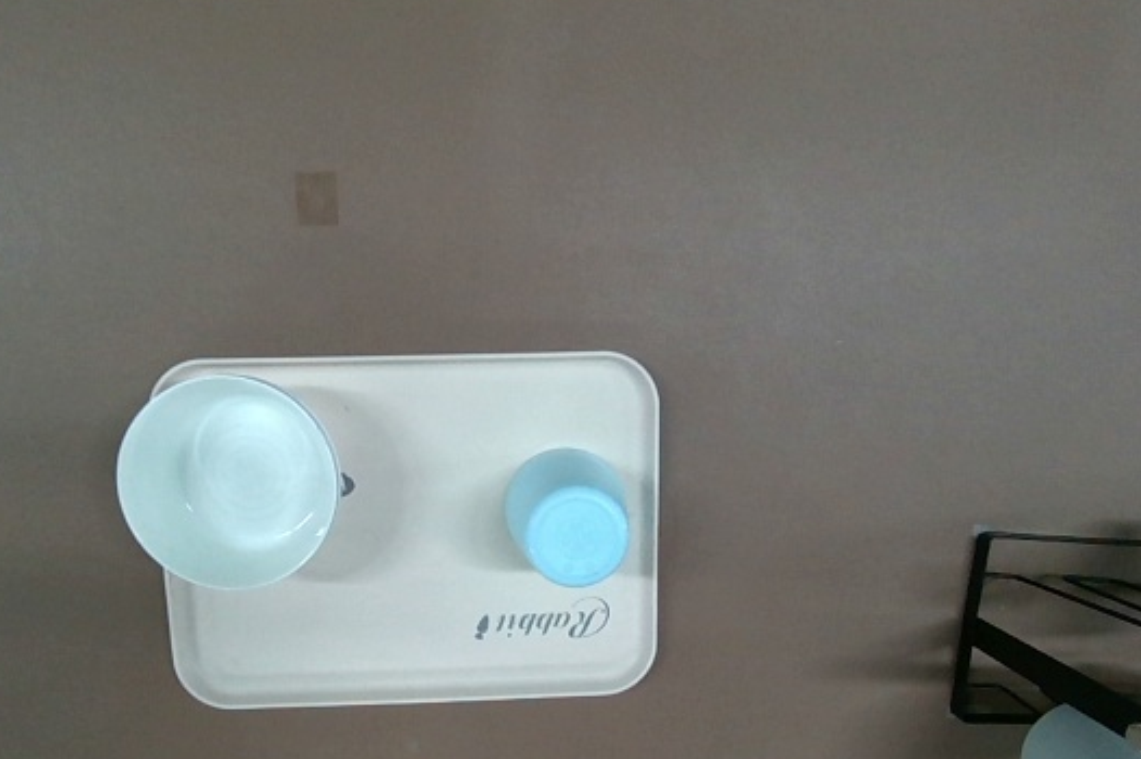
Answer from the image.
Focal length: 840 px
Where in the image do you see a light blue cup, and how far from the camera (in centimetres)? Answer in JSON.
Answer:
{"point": [569, 517], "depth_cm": 44.2}
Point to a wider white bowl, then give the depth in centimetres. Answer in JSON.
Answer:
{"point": [226, 482], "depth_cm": 49.8}
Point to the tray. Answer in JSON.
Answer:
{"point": [419, 642]}
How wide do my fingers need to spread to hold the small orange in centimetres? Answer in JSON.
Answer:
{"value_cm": null}
